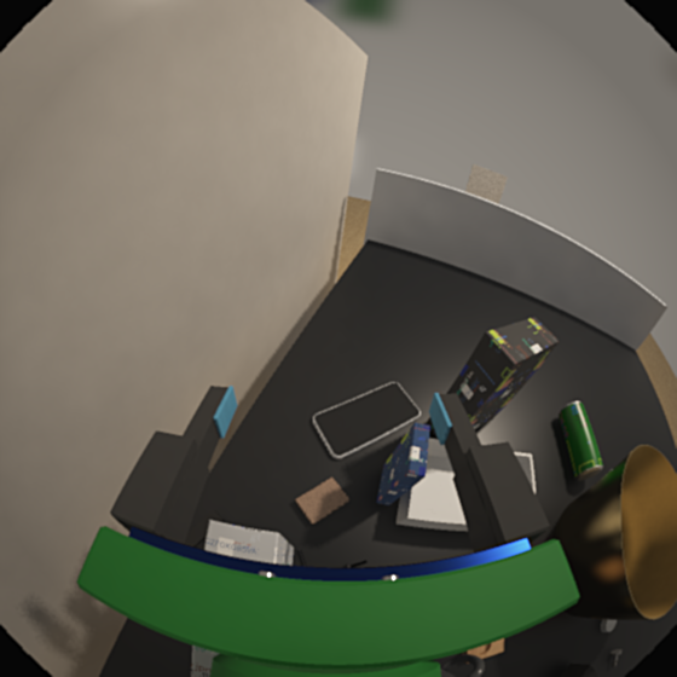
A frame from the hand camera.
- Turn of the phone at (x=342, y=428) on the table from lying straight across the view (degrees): 29
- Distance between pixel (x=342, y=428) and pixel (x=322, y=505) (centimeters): 10.5
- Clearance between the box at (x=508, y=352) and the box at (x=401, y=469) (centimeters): 7.6
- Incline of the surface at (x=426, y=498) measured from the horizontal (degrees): 0
